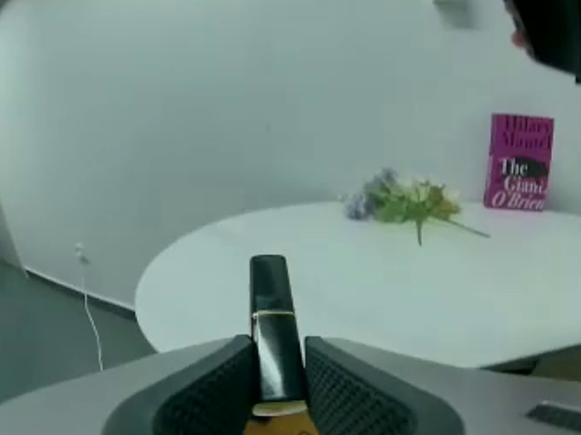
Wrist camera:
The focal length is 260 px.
point-to-point distance the white oval table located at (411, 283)–the black makeup tube located at (273, 335) = 29.0 centimetres
width across the black makeup tube = 2.0 centimetres
the black makeup tube-the white oval table closer to camera = the black makeup tube
